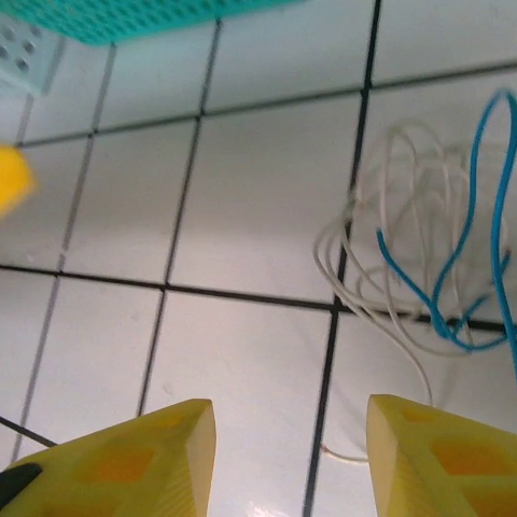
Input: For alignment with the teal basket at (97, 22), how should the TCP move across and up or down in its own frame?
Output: left by 117 mm; up by 90 mm
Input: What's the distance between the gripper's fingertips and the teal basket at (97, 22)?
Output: 276 mm
